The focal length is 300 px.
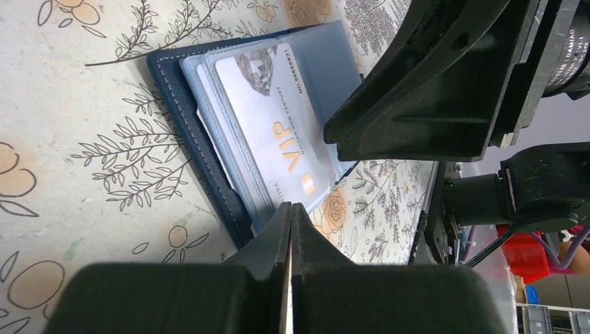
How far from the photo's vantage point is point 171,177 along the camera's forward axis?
11.9cm

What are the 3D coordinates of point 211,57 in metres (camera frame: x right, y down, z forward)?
(-0.036, -0.048, 0.126)

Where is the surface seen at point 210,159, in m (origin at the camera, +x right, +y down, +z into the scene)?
(-0.037, -0.004, 0.127)

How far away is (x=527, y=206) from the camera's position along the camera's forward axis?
12.22 inches

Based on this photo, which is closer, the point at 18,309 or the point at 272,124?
the point at 18,309

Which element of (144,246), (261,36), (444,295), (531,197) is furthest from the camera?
(531,197)

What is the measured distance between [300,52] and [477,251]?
17.94 inches

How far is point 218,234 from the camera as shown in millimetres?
131

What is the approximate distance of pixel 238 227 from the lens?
0.13 m

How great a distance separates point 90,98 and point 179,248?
62mm

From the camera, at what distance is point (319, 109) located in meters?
0.18

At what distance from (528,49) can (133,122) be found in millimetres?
177

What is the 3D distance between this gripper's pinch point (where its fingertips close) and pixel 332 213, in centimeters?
5.9

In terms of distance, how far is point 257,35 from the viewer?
174 millimetres

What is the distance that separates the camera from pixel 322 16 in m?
0.24

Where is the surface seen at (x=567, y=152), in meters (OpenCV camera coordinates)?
(0.281, -0.018, 0.308)

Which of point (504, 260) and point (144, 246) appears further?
point (504, 260)

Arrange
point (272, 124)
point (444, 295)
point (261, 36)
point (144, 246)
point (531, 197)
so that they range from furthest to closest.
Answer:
point (531, 197) > point (261, 36) > point (272, 124) > point (144, 246) > point (444, 295)

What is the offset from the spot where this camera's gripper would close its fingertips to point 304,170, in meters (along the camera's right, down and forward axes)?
(0.007, -0.018, 0.017)

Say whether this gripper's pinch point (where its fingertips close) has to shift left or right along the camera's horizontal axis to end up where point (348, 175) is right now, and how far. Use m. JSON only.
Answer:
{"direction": "right", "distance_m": 0.040}

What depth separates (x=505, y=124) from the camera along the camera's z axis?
0.16 meters

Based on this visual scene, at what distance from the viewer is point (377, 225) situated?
0.25m

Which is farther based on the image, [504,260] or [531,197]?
[504,260]

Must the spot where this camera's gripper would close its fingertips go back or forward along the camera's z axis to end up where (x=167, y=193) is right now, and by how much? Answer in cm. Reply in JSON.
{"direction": "back", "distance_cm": 3.3}

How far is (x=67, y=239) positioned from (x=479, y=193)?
0.39 m

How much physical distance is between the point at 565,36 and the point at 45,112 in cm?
21.4
